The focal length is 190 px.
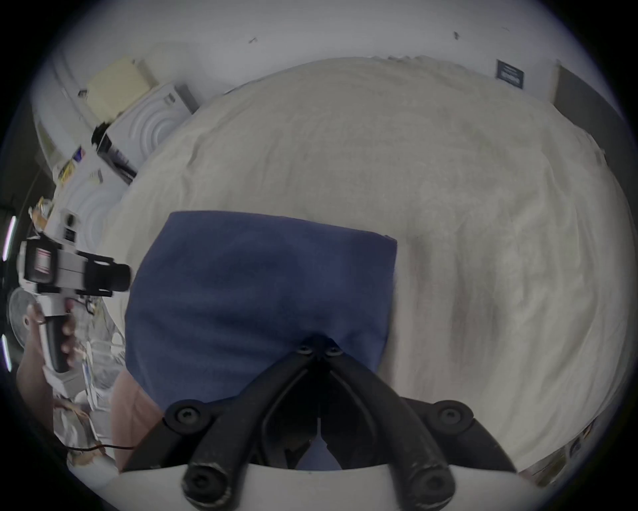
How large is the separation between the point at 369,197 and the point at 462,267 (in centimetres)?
9.2

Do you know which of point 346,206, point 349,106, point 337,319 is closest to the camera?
point 337,319

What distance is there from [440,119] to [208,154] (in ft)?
1.24

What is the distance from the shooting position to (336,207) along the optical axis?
0.500 feet

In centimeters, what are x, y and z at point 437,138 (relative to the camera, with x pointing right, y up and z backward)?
(13.3, 13.2, -15.7)

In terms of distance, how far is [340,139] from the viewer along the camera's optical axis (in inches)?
7.52

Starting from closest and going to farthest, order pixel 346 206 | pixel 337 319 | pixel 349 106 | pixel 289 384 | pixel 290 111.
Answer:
pixel 289 384, pixel 337 319, pixel 346 206, pixel 349 106, pixel 290 111

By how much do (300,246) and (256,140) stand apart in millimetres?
215

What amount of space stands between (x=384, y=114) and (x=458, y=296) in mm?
234

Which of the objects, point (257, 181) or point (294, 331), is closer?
point (294, 331)

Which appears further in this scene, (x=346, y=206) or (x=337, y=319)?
(x=346, y=206)

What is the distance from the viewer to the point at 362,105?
220 mm

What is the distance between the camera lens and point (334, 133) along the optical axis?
0.655ft

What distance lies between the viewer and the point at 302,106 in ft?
0.87

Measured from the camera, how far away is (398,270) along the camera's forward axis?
122 millimetres

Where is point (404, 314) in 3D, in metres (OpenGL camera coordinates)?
(0.056, -0.039, -0.112)

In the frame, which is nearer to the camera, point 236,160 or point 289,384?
point 289,384

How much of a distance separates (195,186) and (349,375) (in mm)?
307

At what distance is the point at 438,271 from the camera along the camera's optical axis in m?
0.11

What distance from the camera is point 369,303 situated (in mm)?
115

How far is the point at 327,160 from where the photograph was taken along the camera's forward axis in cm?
17.9

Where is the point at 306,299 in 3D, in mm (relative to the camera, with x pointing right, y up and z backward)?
(-8, -29, -124)

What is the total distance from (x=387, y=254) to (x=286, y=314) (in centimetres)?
8.0
